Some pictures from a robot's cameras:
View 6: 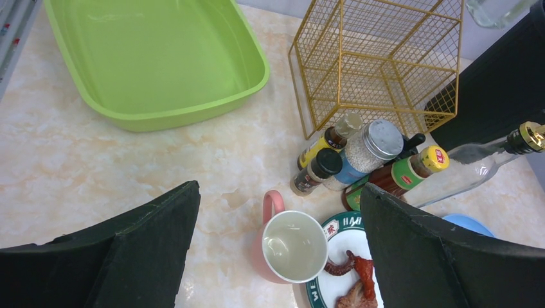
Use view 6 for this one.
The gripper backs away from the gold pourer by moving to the left.
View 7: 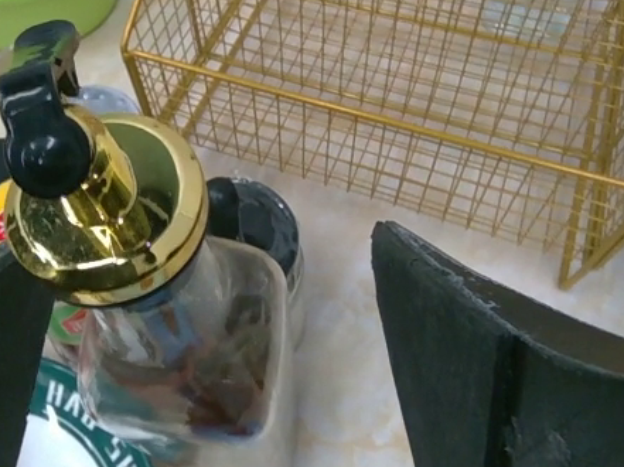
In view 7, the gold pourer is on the left.
